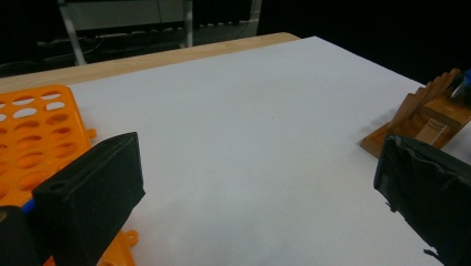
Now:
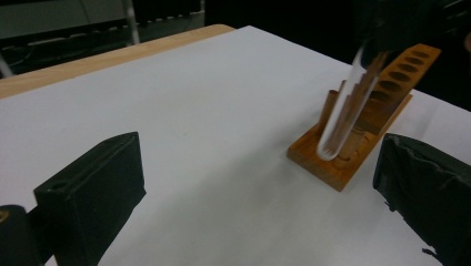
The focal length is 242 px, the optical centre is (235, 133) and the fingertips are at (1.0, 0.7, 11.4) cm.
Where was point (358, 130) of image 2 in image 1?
[436, 126]
